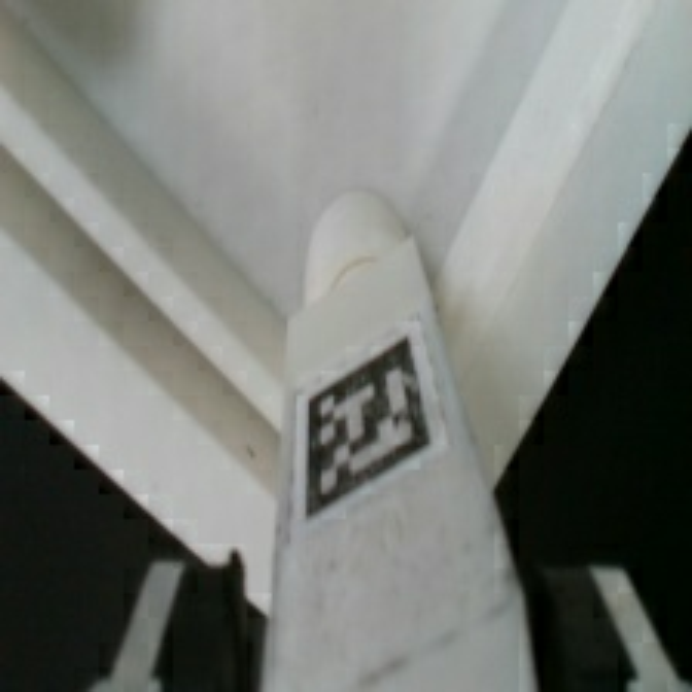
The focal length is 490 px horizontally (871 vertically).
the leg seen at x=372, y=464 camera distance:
7.4 centimetres
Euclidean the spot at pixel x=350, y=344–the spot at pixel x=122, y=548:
11.2 centimetres
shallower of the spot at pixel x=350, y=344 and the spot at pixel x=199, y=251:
The spot at pixel x=350, y=344
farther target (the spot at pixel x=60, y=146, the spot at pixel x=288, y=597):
The spot at pixel x=60, y=146
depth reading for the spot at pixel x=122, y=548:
16.6 centimetres
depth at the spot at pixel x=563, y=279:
12.7 centimetres
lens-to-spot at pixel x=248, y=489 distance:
13.3 centimetres
